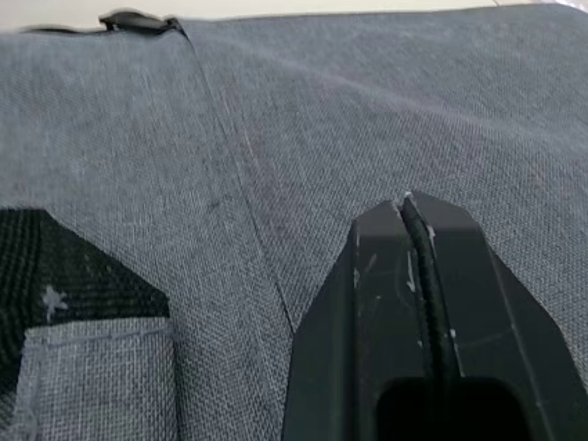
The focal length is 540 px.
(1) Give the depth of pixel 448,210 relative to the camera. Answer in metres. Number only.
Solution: 0.081
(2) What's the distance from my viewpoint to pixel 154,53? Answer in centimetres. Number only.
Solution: 14.2
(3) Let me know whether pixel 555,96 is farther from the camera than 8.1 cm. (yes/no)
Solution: Yes
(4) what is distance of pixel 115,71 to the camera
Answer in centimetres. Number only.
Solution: 13.6
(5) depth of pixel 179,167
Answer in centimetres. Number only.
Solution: 11.5
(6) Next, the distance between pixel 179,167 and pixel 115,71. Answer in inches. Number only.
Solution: 1.5
